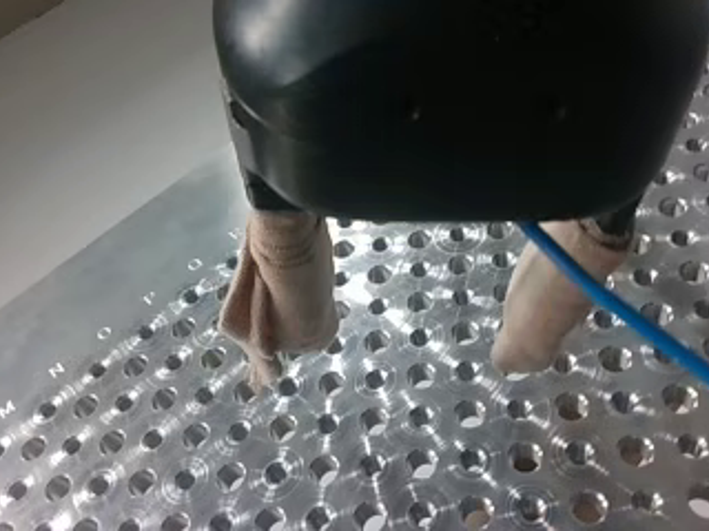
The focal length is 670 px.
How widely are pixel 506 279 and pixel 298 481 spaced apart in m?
0.092

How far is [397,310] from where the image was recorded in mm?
223

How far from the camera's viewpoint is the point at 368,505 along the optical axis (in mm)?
182

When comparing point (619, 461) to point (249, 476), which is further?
point (249, 476)

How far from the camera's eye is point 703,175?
230 mm

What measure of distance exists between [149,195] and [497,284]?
1.357 meters

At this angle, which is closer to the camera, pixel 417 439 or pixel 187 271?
pixel 417 439

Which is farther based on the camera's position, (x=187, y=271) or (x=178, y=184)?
(x=178, y=184)

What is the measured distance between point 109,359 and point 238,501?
0.080 meters

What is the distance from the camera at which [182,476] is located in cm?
20.4

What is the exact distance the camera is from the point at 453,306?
8.61 inches

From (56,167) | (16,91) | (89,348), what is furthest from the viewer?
(16,91)

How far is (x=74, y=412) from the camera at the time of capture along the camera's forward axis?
9.06 inches

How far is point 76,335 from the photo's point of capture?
0.254m

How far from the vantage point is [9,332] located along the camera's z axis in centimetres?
26.3

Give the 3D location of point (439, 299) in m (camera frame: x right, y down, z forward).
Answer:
(0.028, 0.011, 0.222)

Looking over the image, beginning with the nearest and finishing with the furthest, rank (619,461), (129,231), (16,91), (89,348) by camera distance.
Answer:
(619,461) < (89,348) < (129,231) < (16,91)

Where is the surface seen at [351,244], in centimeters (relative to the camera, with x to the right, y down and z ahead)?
(-0.1, -0.8, 24.9)

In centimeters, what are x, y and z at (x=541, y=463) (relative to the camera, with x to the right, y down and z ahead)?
(5.0, 5.3, 17.7)

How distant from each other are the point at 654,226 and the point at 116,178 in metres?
1.482

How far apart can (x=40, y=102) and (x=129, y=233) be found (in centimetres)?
179.3

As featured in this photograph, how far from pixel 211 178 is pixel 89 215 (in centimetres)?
129.0

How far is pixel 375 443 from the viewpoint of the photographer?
19.4 cm
